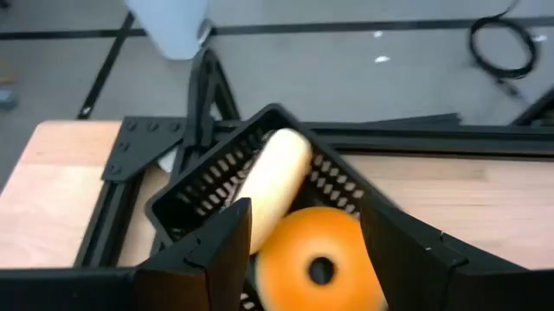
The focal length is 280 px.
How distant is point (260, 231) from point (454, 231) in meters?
0.14

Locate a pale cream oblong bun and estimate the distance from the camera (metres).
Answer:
[270, 187], 0.167 metres

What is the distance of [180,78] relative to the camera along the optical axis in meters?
1.47

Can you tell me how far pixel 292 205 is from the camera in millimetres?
210

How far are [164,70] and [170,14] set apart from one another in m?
0.32

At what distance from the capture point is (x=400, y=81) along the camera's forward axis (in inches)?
51.13

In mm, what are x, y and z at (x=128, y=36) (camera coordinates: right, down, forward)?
(-906, -736, 1671)

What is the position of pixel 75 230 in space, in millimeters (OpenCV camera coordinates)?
(-163, 57, 222)

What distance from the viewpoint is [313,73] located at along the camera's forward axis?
137.9cm

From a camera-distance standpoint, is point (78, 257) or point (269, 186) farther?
point (78, 257)

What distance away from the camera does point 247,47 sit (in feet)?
4.97

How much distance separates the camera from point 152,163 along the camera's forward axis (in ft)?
0.74

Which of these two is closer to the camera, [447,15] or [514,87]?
[514,87]

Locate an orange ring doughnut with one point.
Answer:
[319,258]

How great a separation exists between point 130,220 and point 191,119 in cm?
9.7

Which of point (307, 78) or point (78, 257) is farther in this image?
point (307, 78)

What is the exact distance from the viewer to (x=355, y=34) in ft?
4.82

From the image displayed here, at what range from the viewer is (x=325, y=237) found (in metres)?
0.17

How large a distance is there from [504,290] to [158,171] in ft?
0.80
